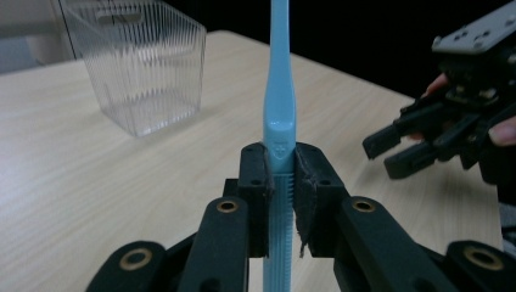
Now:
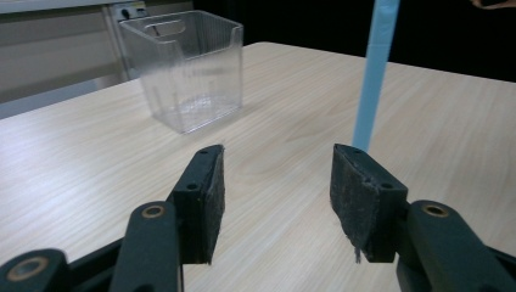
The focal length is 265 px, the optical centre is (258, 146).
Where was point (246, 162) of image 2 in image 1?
[200, 174]
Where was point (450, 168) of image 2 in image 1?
[382, 191]
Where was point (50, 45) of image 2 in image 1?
out of view
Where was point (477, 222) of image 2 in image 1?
hidden
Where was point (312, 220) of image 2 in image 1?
hidden
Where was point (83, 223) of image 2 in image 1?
[15, 241]
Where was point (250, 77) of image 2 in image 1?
[209, 73]
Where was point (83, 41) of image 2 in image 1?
out of view
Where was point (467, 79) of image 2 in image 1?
[406, 100]
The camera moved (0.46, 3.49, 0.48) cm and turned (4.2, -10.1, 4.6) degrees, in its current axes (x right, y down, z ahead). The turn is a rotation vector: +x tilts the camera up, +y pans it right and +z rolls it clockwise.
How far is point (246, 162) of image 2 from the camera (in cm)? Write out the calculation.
Match in image 1: (200, 174)
Lens distortion: small
With the camera's turn undone = (200, 174) rotated by (-4.2, 10.1, -4.6) degrees = (250, 196)
Parallax in y = 196 - 162 = 34 px
Pixels from centre = 196 - 146 = 50 px
Depth = (focal length * move down - pixels from centre * move ahead) / parallax = (265 * 3.49 - 50 * 0.48) / 34 = (924.85 - 24) / 34 = 900.85 / 34 = 26.5 cm
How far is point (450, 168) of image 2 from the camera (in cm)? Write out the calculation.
Match in image 1: (382, 191)
Lens distortion: small
With the camera's turn undone = (382, 191) rotated by (-4.2, 10.1, -4.6) degrees = (452, 204)
Parallax in y = 204 - 168 = 36 px
Pixels from centre = 204 - 146 = 58 px
Depth = (focal length * move down - pixels from centre * move ahead) / parallax = (265 * 3.49 - 58 * 0.48) / 36 = (924.85 - 27.84) / 36 = 897.01 / 36 = 24.9 cm
